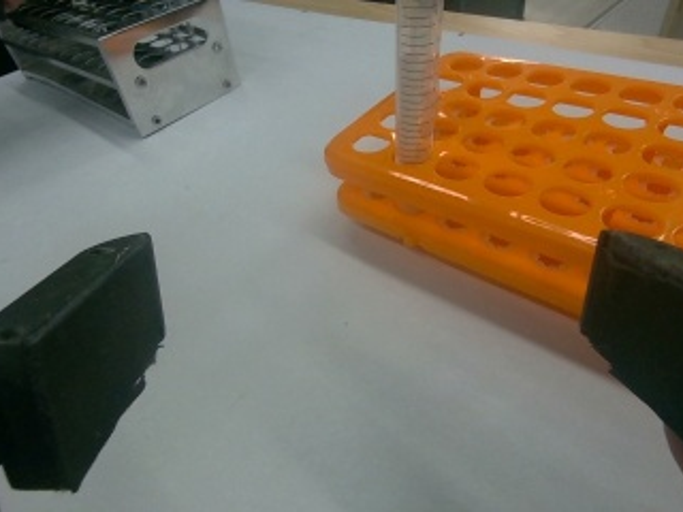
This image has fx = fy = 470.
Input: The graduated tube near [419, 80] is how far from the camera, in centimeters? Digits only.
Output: 17.6
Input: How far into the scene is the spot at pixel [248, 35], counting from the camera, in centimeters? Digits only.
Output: 49.0
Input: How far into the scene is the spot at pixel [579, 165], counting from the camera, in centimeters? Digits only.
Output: 18.8
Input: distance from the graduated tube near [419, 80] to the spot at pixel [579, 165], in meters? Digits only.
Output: 0.074
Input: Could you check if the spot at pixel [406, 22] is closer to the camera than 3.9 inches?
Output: Nope.
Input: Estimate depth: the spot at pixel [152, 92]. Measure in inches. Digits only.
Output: 13.6
